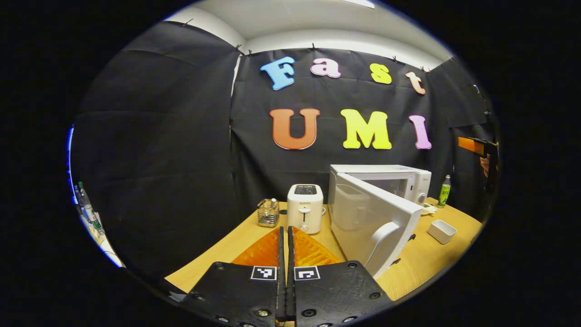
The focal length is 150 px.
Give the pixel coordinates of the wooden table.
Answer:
(253,240)

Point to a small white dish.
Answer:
(441, 230)

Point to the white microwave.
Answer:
(390, 180)

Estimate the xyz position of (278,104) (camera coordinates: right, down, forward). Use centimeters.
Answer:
(-6.7, -44.8, 86.4)

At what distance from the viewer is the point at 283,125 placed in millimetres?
866

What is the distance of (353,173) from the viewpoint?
43.1 centimetres

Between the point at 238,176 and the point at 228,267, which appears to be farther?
the point at 238,176

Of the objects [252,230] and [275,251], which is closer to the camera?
[275,251]

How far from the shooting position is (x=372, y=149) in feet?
2.62

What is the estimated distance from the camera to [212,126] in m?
0.72

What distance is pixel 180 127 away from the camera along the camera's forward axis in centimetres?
53.7

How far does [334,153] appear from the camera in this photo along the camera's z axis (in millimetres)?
843

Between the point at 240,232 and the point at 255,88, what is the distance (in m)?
0.97

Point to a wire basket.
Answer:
(267, 212)

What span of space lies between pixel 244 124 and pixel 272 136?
0.21 metres

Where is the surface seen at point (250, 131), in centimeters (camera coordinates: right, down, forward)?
(-24.7, -24.3, 87.6)

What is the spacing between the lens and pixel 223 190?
81.5 centimetres

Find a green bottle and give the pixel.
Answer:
(444, 190)

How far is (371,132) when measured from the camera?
0.80 meters

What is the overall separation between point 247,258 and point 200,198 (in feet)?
2.44

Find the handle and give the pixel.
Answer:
(379, 240)

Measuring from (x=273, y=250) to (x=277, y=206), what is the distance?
1.511 feet

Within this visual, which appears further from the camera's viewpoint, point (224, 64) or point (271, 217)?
point (224, 64)
